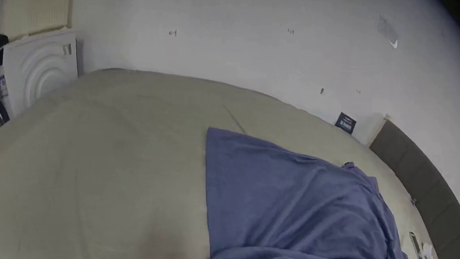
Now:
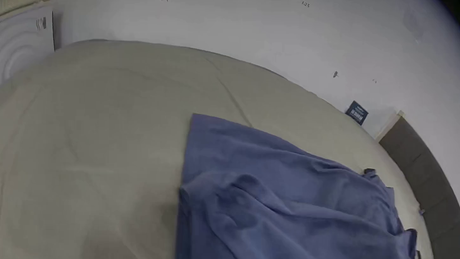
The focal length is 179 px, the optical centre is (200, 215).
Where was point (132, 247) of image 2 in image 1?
[181, 193]
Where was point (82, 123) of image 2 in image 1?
[134, 130]
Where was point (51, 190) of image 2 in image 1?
[121, 165]
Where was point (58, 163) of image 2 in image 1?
[123, 151]
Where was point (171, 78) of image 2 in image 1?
[188, 104]
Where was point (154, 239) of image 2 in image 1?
[193, 190]
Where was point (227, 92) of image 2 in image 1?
[230, 113]
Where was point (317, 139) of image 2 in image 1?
[300, 143]
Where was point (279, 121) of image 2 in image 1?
[269, 132]
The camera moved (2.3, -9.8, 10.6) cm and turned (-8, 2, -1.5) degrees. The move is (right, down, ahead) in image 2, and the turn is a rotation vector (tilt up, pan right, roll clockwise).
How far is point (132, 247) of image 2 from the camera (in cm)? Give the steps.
In image 1: (181, 193)
Lens distortion: small
With the camera's turn undone = (181, 193) rotated by (8, -2, 1.5) degrees = (175, 166)
Shift in y = 166 - 247 = -81 px
Pixels from centre = 166 - 215 = -49 px
Depth = (focal length * move down - pixels from centre * move ahead) / shift = (179 * (-9.8) - (-49) * 10.6) / (-81) = (-1754.2 - (-519.4)) / (-81) = -1234.8 / (-81) = 15.2 cm
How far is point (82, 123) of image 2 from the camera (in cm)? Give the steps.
In image 1: (134, 130)
Lens distortion: too large to triangulate
Estimated depth ≈ 20.2 cm
